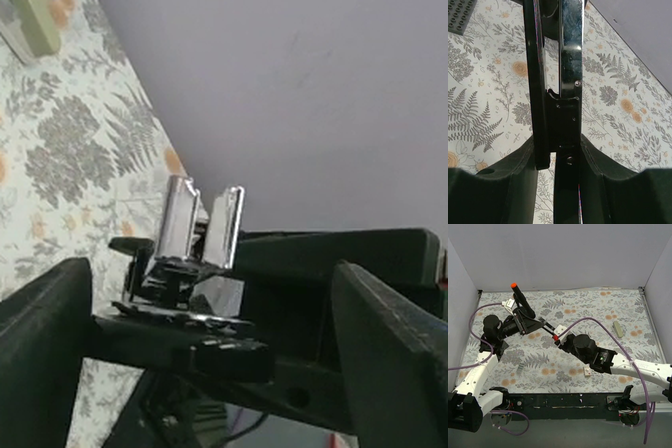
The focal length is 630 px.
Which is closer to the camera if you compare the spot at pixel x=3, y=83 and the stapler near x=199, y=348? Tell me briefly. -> Closer: the stapler near x=199, y=348
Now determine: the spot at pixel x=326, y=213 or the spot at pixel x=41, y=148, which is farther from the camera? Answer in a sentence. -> The spot at pixel x=326, y=213 is further.
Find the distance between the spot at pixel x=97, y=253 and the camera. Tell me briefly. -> 0.607 meters or so.
